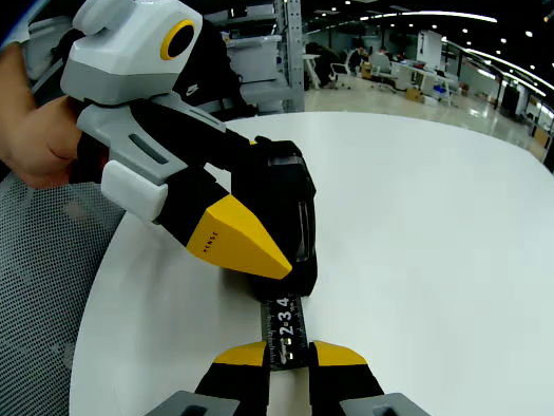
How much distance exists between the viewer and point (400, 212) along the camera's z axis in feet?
0.673

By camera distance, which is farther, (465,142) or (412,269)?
(465,142)

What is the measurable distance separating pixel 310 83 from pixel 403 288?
173.72 inches

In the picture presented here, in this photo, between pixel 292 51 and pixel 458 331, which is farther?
pixel 292 51

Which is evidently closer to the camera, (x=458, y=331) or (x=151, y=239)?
(x=458, y=331)

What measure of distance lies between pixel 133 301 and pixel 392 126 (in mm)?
489

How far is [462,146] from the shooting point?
33.1 cm

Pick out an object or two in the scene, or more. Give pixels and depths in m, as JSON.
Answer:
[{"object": "case", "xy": [286, 210], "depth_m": 0.122}]

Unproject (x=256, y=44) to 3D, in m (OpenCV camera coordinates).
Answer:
(-0.117, -0.852, 0.936)

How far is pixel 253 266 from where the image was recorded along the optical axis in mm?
104

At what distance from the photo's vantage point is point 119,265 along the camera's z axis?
7.27 inches

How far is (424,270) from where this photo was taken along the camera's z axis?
0.497ft

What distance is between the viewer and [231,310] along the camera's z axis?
14.1 cm

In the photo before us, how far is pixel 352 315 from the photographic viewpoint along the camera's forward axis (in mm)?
137

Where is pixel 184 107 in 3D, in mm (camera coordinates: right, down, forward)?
(-80, -87, 167)

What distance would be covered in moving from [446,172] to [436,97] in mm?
4573

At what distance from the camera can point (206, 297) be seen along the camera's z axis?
0.493ft

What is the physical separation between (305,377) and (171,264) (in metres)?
0.143
